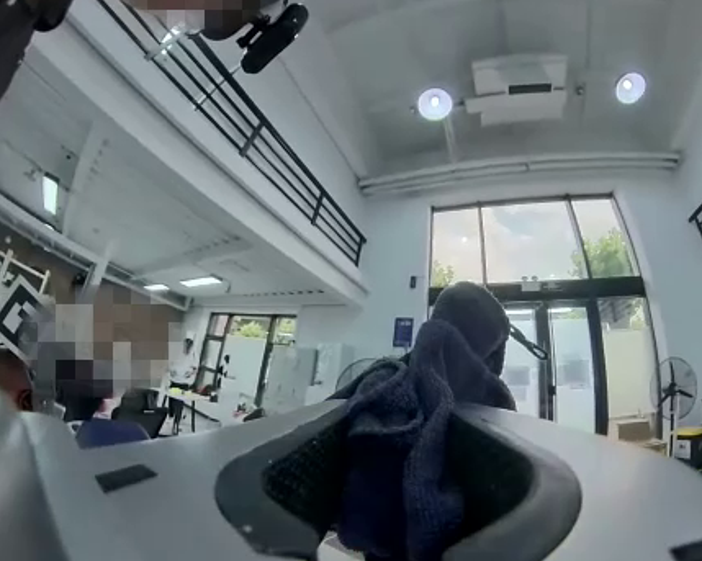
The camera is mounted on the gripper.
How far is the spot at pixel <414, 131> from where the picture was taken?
4.42 m
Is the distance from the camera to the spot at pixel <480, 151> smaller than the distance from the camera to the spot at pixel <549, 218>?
no
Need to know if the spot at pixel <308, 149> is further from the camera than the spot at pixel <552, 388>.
yes
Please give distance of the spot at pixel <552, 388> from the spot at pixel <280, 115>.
5.20 m
